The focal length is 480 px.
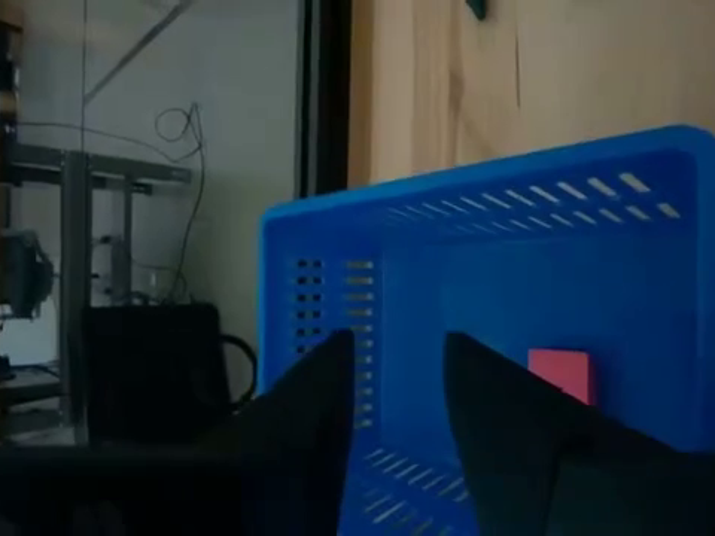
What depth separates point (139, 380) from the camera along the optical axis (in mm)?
1839

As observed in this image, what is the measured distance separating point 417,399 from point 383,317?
1.50 inches

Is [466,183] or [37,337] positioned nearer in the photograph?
[466,183]

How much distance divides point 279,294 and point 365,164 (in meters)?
0.081

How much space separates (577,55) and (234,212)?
6.760 feet

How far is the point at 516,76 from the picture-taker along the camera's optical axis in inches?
6.75

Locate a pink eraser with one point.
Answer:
(560,374)

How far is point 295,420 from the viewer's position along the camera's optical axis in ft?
0.212

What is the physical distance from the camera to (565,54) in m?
0.158

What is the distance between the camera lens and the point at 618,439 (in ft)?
0.192

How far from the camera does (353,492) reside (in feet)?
0.590

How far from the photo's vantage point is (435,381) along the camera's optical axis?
193 mm

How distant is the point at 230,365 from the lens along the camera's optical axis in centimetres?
207.7

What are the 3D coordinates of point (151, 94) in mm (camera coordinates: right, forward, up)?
(-1228, 2882, 1034)

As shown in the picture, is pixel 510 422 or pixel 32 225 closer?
pixel 510 422

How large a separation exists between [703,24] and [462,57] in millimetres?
82

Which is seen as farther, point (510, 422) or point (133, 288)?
point (133, 288)

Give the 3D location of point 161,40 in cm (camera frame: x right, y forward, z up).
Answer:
(-112.7, 278.2, 130.8)
